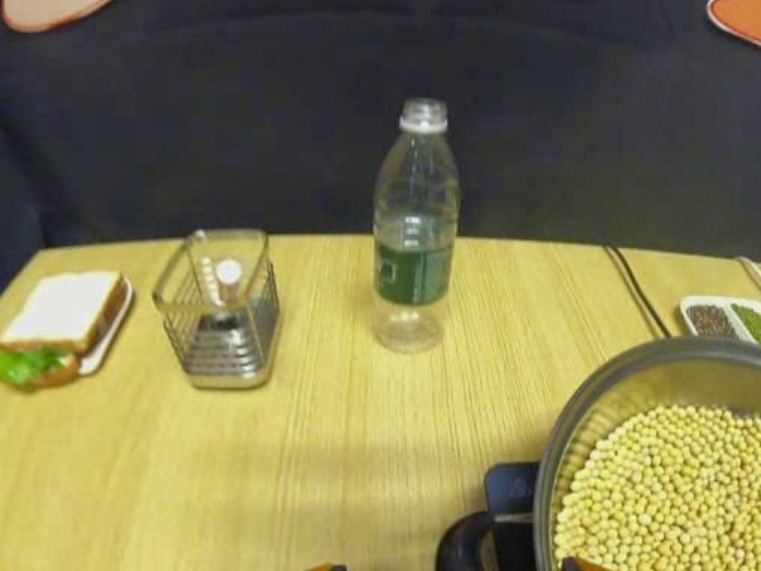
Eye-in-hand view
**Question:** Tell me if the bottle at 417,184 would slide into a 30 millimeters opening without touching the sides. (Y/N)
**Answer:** N

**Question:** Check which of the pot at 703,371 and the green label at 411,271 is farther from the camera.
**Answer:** green label

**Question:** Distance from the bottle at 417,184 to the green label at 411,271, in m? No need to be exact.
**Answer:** 0.07

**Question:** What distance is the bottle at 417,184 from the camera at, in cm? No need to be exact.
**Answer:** 30

